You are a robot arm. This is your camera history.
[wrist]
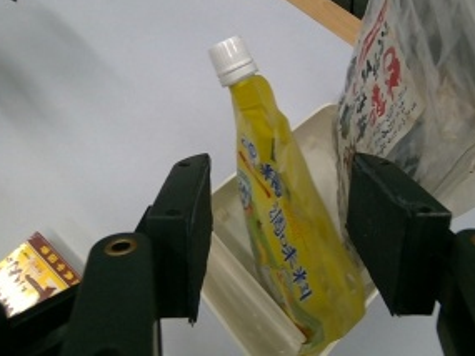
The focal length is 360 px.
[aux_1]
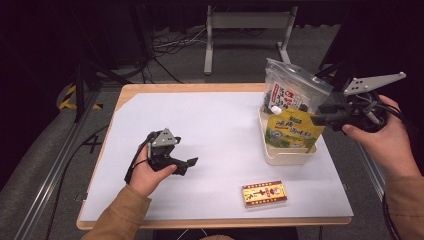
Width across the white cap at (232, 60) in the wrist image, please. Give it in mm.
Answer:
19 mm.
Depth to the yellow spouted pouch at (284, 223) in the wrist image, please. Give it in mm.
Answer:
209 mm.
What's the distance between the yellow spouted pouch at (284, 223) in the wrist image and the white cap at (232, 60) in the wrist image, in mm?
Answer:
96 mm.
